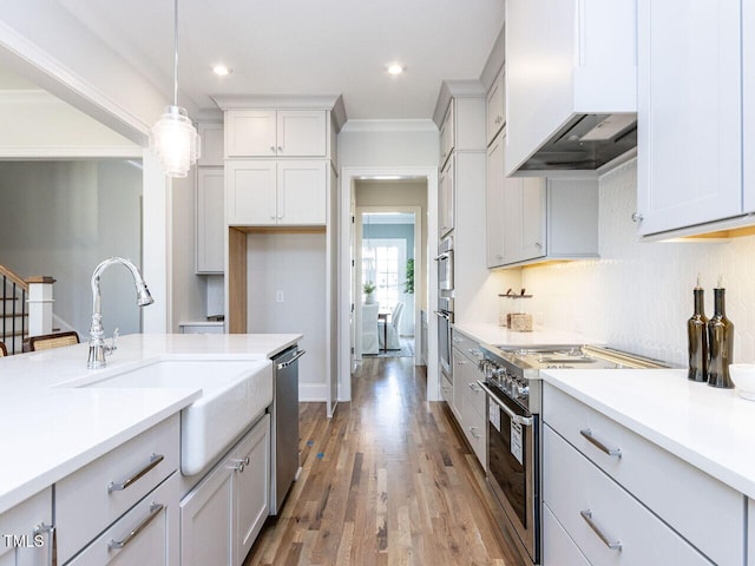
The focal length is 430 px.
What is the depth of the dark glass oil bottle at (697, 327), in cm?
132.3
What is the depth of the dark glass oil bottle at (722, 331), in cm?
124.9
